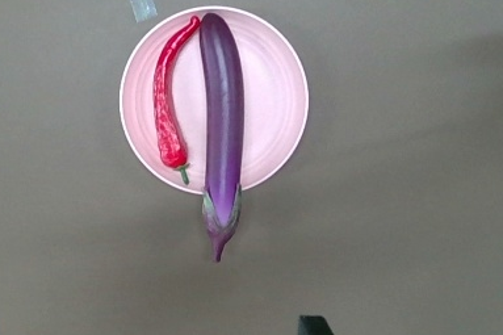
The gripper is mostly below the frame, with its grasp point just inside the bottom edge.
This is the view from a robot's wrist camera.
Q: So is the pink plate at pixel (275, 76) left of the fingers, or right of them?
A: Right.
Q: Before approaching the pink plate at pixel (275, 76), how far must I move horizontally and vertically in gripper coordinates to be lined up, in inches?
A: Right by 4.3 inches / up by 3.5 inches.
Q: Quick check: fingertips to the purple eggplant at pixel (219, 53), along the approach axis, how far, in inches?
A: ~14.1 inches.
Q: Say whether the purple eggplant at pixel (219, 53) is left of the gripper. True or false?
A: False.
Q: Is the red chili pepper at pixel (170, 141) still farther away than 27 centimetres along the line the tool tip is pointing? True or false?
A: True.
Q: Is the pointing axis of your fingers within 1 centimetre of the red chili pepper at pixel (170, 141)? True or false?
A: False.
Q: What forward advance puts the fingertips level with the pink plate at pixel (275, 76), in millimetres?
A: ~389 millimetres.
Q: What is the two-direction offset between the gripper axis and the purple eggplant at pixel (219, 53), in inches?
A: Right by 1.9 inches / up by 4.4 inches.
